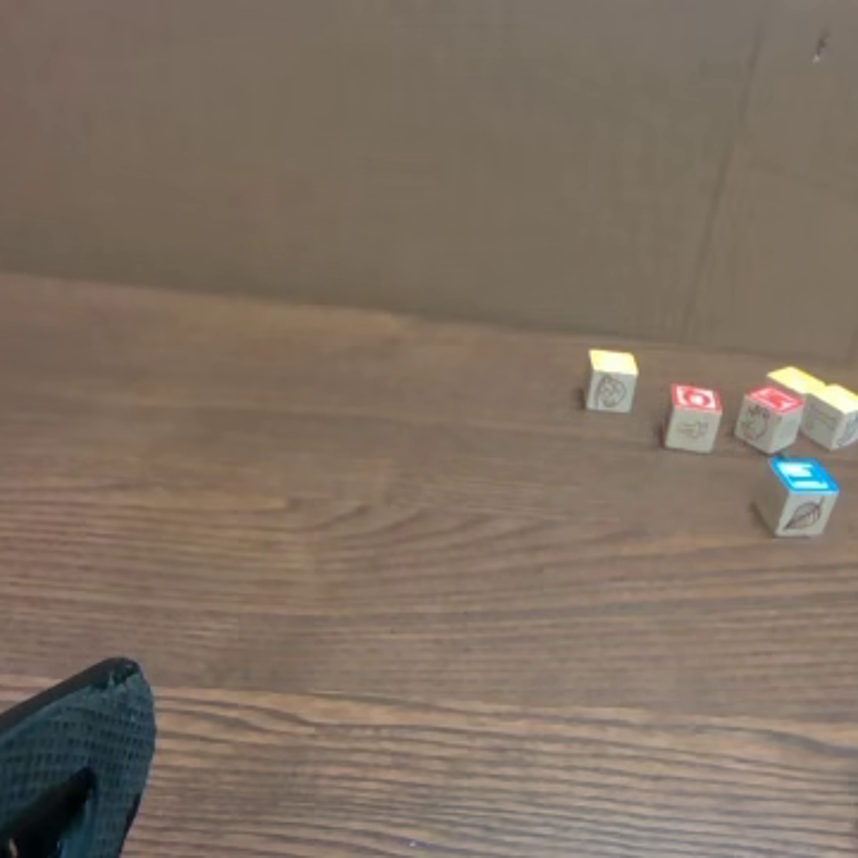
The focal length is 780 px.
The gap between the jaw tips and the blue-faced cube at (794,499) is about 339 millimeters.
To be level with the pale block at (694,401), the gripper must still advance 366 millimeters.
Taken left-right from the claw, the pale block at (694,401) is located 91 millimeters to the right.
